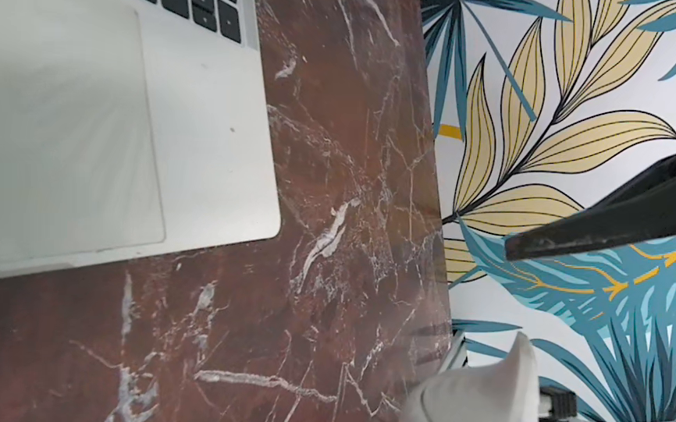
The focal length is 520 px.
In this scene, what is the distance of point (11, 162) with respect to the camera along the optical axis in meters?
0.179

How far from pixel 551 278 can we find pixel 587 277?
0.052 m

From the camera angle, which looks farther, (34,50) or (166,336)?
(166,336)

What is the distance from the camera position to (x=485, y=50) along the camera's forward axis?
74.2cm

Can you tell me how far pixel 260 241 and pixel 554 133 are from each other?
54.5 centimetres

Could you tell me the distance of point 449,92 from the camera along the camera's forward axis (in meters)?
0.768

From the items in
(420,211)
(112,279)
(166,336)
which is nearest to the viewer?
(112,279)

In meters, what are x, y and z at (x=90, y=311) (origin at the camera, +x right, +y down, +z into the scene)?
(-0.081, 0.033, 0.207)

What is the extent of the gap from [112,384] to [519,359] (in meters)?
0.161

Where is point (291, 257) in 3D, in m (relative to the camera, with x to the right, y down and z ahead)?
(-0.024, 0.027, 0.336)

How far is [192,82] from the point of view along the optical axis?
25.3 cm

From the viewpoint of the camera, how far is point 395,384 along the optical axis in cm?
48.3

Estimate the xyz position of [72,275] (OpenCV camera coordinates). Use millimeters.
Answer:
(-85, 21, 203)

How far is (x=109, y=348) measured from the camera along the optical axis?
212 mm

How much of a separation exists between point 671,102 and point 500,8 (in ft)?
0.890

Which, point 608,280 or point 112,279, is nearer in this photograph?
point 112,279

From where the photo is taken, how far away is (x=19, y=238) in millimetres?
178

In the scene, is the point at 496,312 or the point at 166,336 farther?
the point at 496,312

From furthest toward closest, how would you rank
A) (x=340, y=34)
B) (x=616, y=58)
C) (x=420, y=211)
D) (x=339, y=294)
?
(x=616, y=58) → (x=420, y=211) → (x=340, y=34) → (x=339, y=294)

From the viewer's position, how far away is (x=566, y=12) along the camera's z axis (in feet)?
2.271

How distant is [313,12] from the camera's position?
15.58 inches

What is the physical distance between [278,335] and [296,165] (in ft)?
0.332

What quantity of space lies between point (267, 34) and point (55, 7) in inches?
5.97
